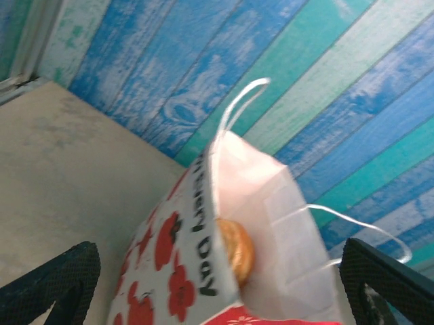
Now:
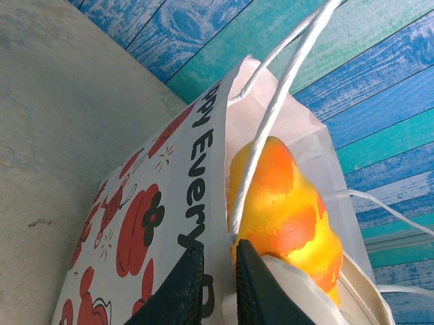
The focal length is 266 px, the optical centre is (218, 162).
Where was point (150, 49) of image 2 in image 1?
[159, 134]
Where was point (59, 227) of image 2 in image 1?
[102, 273]
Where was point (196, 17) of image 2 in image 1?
[191, 107]
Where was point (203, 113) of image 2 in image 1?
[197, 165]
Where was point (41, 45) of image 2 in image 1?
[83, 143]
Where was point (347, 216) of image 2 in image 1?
[308, 223]
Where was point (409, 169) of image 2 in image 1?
[396, 200]
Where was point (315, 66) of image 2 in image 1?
[288, 127]
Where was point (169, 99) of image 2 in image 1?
[177, 170]
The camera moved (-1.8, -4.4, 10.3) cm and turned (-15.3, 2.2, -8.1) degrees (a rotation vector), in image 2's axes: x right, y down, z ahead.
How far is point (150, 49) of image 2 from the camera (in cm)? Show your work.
Same point in image 1: (159, 134)
Lens distortion: small
Corrected for the turn = (159, 134) rotated by (15.3, -2.2, 8.1) degrees = (154, 48)
Shift in x = 154 - 150 = 4 px, too small to triangulate
Estimated depth ~ 49.4 cm
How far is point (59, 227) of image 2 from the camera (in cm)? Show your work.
Same point in image 1: (102, 273)
Lens distortion: small
Corrected for the turn = (102, 273) rotated by (15.3, -2.2, 8.1) degrees = (88, 181)
Shift in y = 181 - 227 = -46 px
Pixels from centre = 181 - 162 = 19 px
Depth = (focal length * move down - pixels from centre * move ahead) / shift = (266 * (-4.4) - 19 * 10.3) / (-46) = (-1170.4 - 195.7) / (-46) = -1366.1 / (-46) = 29.7 cm
